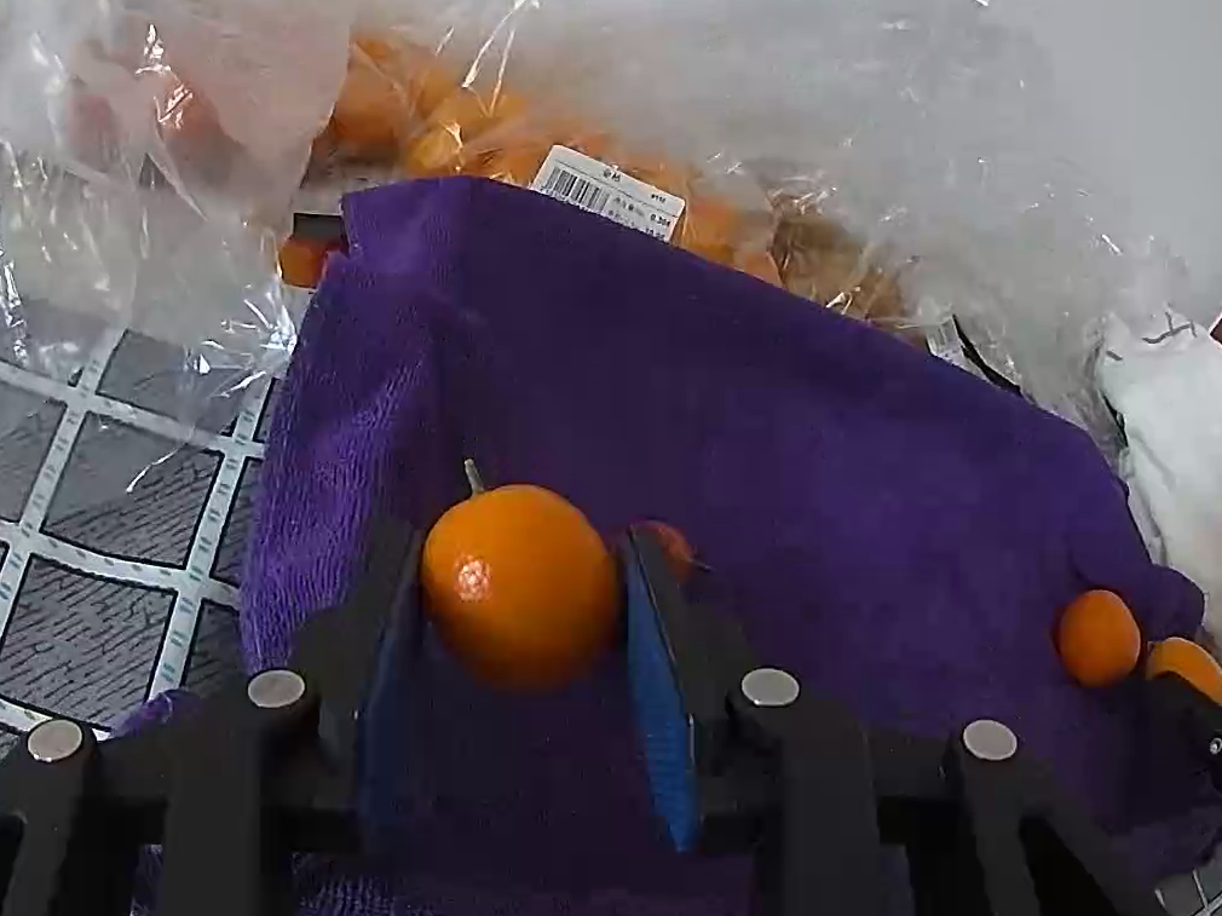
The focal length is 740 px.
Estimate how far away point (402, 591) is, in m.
0.098
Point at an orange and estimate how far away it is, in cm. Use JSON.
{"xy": [520, 580], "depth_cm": 10.1}
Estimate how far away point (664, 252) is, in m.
0.248
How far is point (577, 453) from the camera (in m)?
0.209
